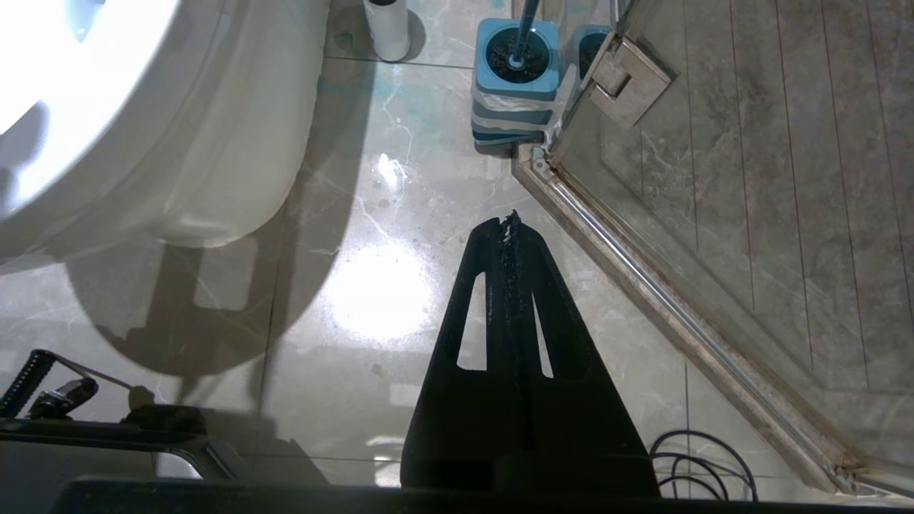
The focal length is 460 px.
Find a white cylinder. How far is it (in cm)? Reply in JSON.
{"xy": [385, 25], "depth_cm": 65.9}
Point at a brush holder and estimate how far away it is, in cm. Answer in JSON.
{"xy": [516, 68], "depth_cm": 50.3}
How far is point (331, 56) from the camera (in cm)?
73.2
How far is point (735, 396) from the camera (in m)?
0.605
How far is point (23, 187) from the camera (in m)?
0.270
